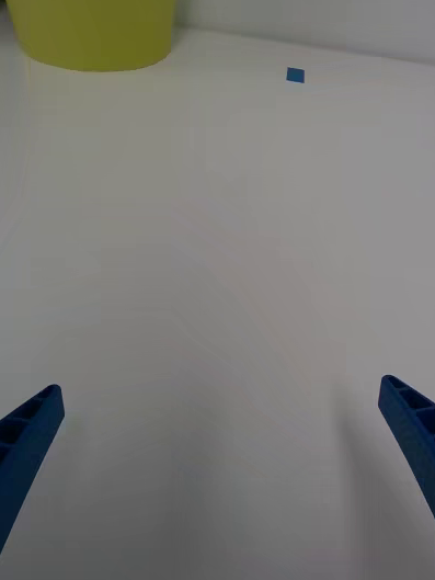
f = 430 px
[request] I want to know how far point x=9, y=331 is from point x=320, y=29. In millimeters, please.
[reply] 512 millimeters
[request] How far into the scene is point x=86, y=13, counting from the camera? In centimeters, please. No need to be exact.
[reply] 36 centimeters
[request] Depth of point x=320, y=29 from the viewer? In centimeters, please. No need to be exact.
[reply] 51 centimeters
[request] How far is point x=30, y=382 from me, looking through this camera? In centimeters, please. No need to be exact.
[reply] 18 centimeters
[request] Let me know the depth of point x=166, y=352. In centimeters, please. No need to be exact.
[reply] 20 centimeters
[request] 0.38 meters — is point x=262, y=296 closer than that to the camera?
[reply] yes
